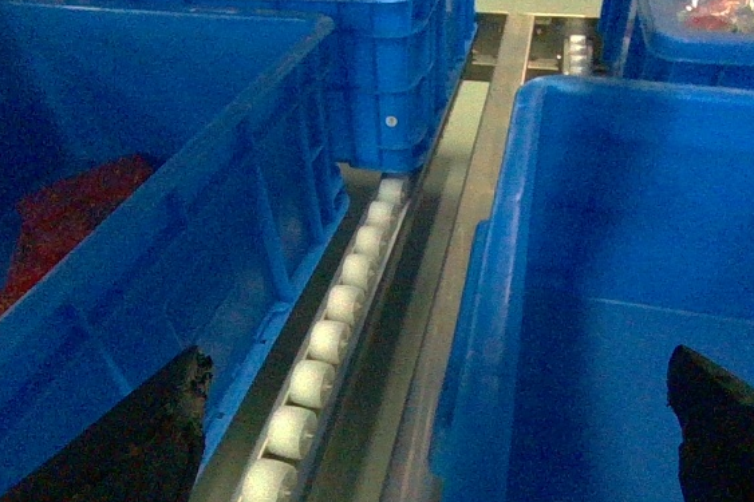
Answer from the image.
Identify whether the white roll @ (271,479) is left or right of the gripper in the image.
left

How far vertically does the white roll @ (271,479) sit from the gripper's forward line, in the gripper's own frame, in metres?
0.210 m down

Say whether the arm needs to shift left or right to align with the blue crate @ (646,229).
right

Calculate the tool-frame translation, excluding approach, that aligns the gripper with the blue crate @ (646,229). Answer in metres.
0.151 m right, 0.093 m down

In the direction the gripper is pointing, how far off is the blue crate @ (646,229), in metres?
around 0.222 m

